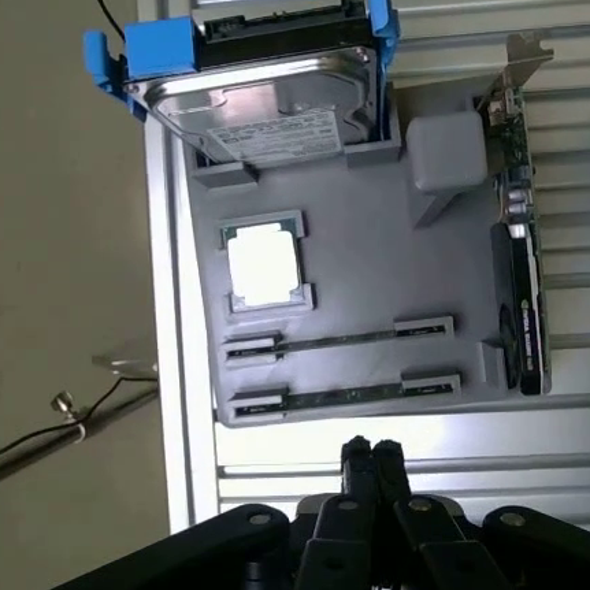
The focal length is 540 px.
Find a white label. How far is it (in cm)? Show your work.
Pixel: (307, 134)
Endpoints: (226, 150), (336, 130)
Span in pixels = √((336 - 226)² + (150 - 130)²) = 112 px
Physical span ≈ 6.2 cm
Distance = focal length × physical span / span in pixels = 540 × 6.2 / 112 = 29.9 cm
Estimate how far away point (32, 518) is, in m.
1.337
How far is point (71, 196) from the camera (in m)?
1.282
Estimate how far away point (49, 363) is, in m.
1.295
